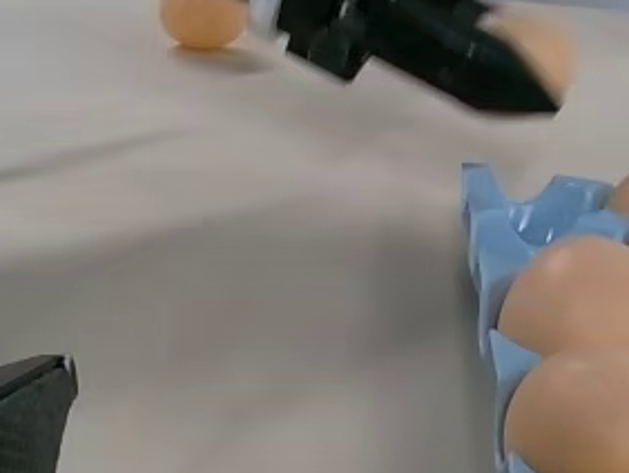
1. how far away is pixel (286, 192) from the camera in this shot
That's 368 mm.
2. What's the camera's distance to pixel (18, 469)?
I'd say 84 mm.
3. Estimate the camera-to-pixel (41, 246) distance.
Pixel (41, 246) sits about 302 mm away.
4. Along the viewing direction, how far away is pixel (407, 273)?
About 320 mm.
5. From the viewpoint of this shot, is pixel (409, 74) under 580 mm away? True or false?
true
